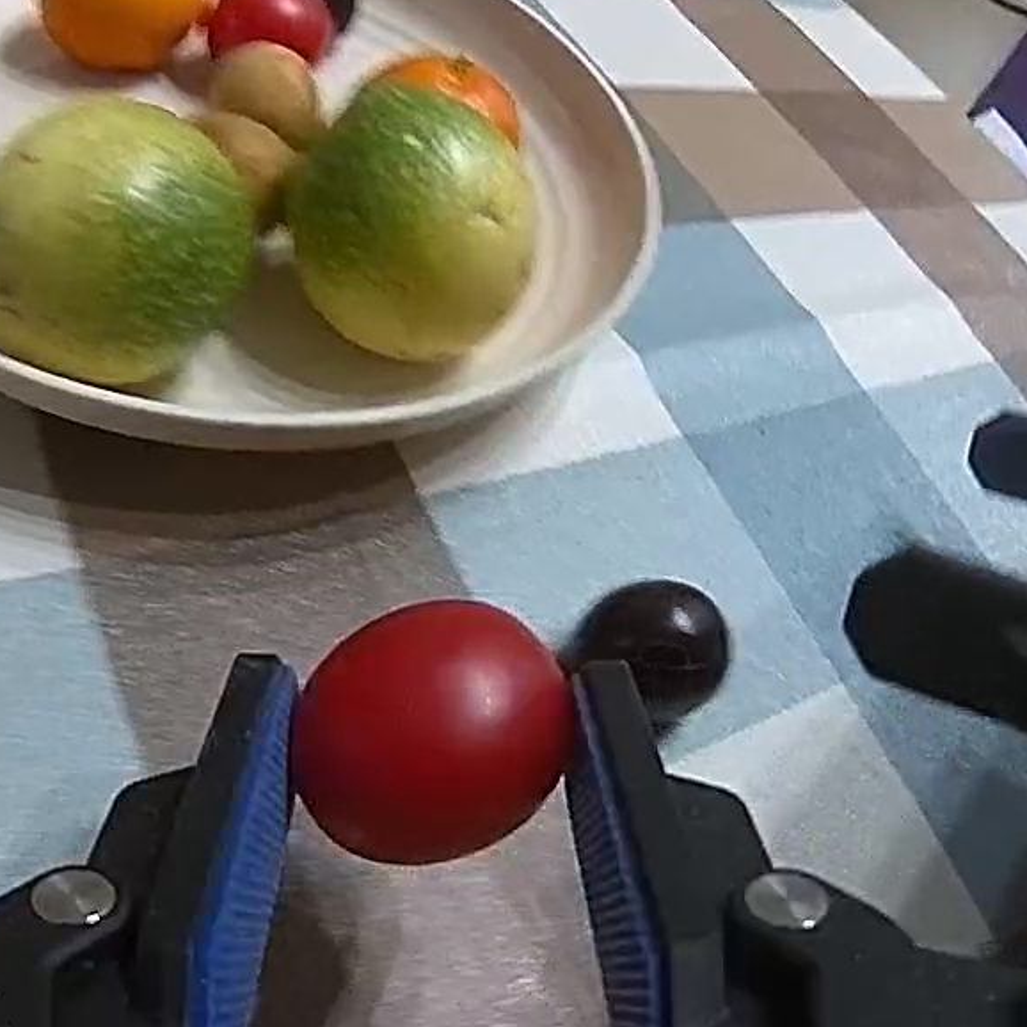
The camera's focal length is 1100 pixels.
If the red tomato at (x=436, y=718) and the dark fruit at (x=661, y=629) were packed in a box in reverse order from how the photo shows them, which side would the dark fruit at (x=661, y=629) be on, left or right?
Left.
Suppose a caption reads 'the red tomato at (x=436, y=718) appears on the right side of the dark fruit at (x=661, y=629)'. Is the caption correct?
No.
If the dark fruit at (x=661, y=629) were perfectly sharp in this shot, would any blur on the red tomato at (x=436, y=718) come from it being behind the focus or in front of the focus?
In front of the focus.
